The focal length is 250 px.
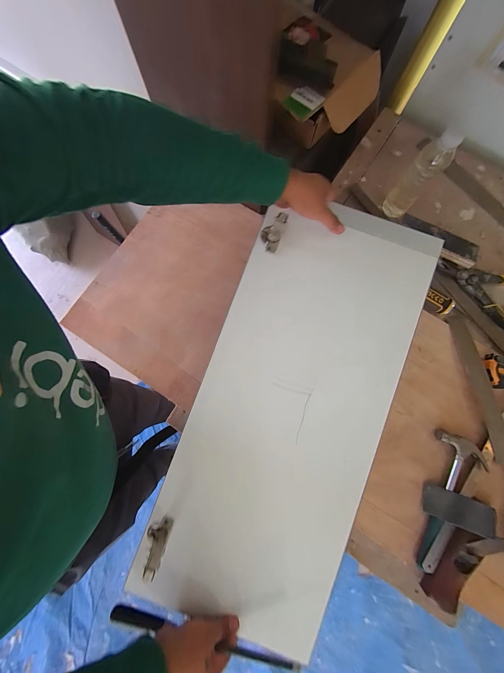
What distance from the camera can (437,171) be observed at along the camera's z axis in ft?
1.482

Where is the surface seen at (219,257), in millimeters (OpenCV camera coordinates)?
(-73, -181, 560)

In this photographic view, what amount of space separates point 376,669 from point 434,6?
2.328 metres

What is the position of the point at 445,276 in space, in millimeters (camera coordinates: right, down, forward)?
(421, -130, 536)

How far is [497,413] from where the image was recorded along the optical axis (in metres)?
0.495

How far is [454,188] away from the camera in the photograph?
59.7 centimetres

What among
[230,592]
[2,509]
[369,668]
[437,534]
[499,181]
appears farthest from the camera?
[369,668]

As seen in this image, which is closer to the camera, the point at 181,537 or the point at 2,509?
the point at 2,509

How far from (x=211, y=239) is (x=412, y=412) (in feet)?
1.866

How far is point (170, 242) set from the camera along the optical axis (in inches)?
22.65

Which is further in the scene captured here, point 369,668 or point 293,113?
point 369,668

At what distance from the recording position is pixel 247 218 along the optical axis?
576 mm

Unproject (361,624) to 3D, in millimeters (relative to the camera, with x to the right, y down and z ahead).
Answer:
(488, 1276, 1092)

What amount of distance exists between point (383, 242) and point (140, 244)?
1.697 ft

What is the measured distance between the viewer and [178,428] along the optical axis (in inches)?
20.00

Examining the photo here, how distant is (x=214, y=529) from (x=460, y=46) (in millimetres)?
1071

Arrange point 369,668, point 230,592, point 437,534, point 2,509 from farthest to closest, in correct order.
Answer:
point 369,668
point 437,534
point 230,592
point 2,509

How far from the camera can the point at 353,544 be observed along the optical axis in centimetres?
47.2

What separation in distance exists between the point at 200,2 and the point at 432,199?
0.584 metres

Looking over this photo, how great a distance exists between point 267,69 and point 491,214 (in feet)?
1.946

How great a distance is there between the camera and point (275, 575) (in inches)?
15.70

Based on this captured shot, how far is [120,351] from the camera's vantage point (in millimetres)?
526

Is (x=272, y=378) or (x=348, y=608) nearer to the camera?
(x=272, y=378)
